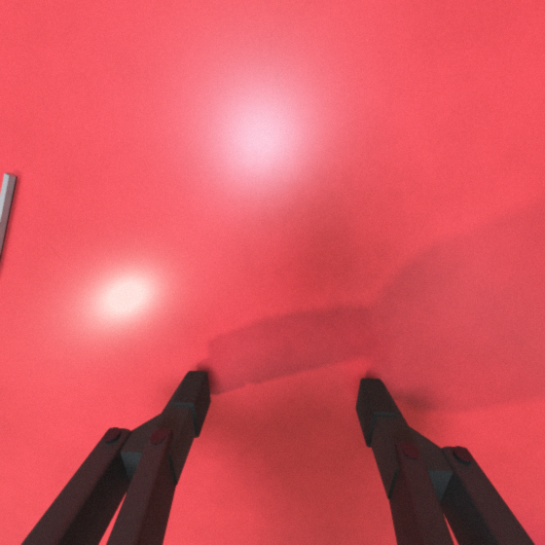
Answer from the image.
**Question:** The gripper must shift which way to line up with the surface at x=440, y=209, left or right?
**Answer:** Right.

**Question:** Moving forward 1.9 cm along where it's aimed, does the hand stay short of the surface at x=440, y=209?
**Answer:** No.

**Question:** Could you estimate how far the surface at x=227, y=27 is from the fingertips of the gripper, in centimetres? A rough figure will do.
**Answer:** Roughly 13 cm.

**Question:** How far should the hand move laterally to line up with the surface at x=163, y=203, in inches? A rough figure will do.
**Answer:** Left: 2 in.

